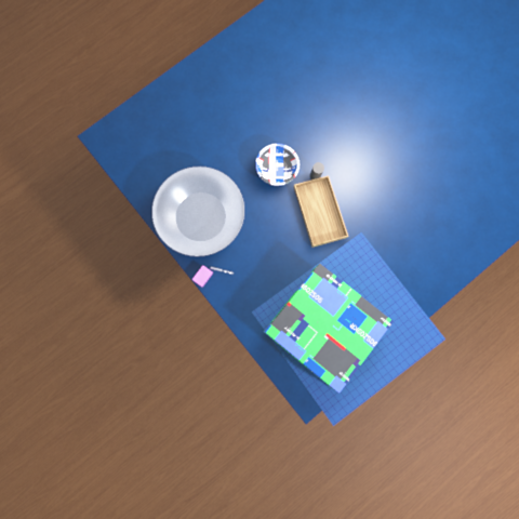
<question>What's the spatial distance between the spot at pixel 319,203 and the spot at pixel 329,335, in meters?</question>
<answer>approx. 0.360 meters</answer>
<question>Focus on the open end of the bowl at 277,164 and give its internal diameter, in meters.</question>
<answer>approx. 0.107 meters</answer>
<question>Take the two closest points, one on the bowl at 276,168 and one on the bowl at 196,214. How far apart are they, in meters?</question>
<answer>approx. 0.075 meters</answer>
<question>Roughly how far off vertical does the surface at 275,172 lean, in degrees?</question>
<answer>approx. 89 deg</answer>
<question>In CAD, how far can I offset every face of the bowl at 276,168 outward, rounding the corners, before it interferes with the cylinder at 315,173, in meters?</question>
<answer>approx. 0.035 meters</answer>
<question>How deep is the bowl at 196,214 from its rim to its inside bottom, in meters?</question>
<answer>approx. 0.059 meters</answer>
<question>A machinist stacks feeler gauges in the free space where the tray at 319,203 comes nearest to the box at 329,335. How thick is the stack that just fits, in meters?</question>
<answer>approx. 0.056 meters</answer>
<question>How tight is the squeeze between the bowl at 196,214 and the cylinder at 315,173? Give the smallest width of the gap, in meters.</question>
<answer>approx. 0.201 meters</answer>
